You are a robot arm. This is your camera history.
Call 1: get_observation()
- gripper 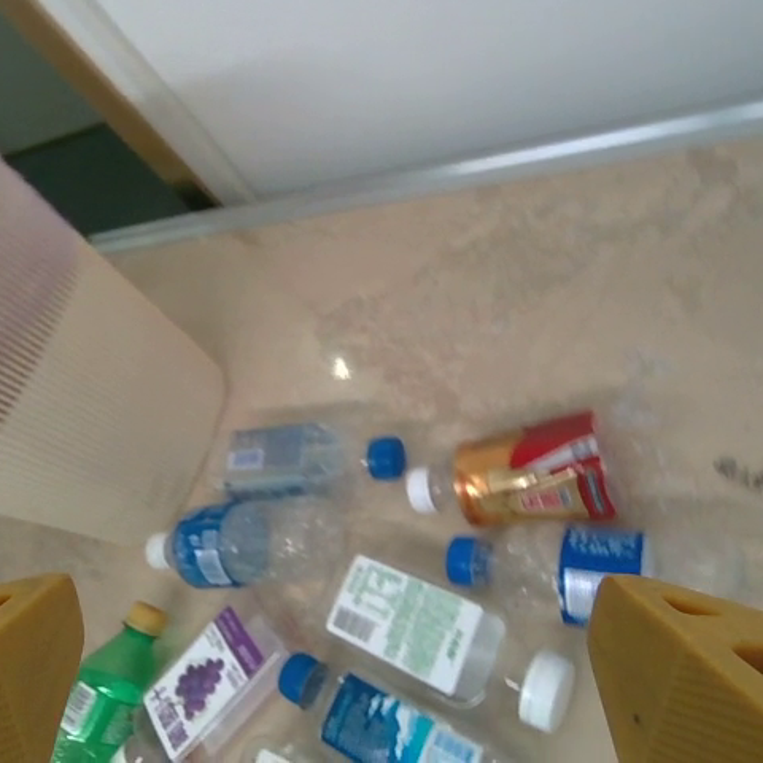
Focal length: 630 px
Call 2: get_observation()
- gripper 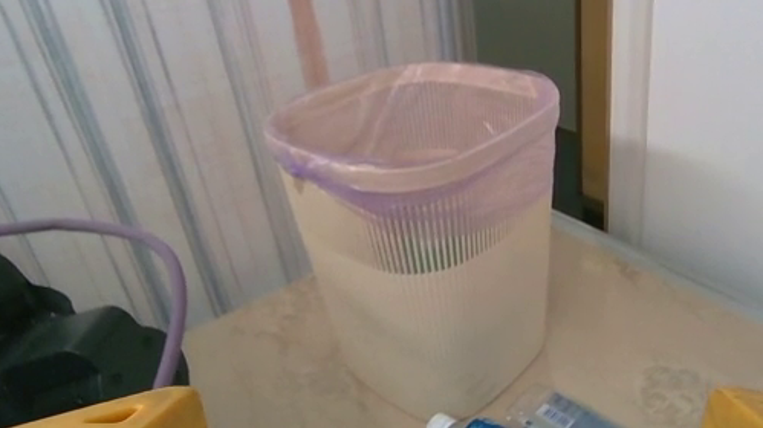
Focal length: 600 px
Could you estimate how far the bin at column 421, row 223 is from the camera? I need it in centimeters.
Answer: 48.4 cm
